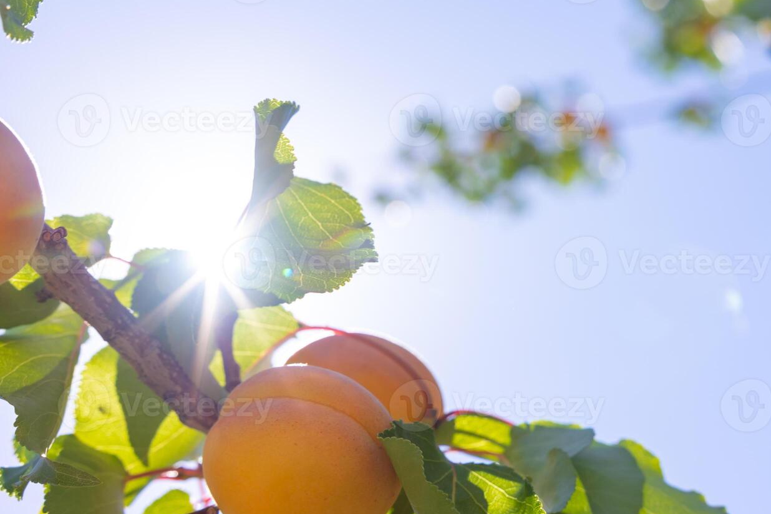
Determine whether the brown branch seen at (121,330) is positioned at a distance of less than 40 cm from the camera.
yes
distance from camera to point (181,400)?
around 27.5 cm
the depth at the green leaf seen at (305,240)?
around 27.4 cm
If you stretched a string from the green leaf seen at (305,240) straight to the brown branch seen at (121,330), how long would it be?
around 5.2 cm
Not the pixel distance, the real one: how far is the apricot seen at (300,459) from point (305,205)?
around 6.8 cm
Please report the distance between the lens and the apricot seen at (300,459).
around 24.6 cm
